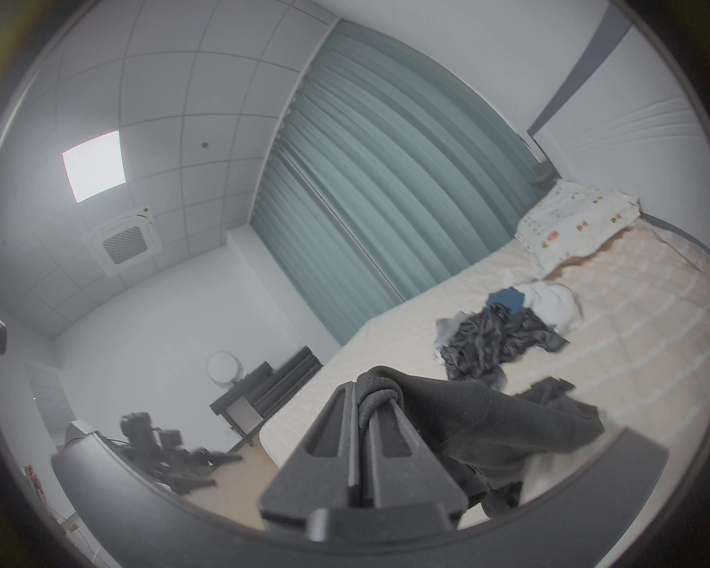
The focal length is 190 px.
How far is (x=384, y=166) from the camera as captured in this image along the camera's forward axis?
1534 mm

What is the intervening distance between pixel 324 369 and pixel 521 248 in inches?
60.88

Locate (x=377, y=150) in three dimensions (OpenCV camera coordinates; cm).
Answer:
(20.8, -119.6, 149.6)

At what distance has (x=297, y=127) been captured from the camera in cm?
179.5

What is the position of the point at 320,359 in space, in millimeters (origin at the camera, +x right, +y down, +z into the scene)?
(-538, 1231, 2982)

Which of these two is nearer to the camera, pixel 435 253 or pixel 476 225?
pixel 476 225

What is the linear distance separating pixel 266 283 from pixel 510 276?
317.1cm

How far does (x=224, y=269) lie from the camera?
3011mm

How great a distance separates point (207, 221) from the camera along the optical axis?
2.43 metres

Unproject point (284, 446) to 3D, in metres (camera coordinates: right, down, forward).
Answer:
(-0.323, 0.758, 0.703)

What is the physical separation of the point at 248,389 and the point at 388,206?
2.80 metres

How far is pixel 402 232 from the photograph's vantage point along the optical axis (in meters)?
1.73

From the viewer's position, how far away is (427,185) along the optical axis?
4.626 ft

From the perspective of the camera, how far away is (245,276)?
3168 mm

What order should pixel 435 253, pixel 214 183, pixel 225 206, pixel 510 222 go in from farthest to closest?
pixel 225 206 → pixel 214 183 → pixel 435 253 → pixel 510 222

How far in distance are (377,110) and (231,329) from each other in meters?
3.39

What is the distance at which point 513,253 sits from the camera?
2.652ft

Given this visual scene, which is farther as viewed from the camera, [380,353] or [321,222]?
[321,222]

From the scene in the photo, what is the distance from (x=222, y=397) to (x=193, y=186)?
2667mm

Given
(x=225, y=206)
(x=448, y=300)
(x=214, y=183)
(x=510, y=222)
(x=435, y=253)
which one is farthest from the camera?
(x=225, y=206)

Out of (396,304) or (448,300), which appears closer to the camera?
(448,300)

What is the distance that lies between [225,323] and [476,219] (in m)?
3.50

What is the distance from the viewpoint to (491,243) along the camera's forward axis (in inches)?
51.62
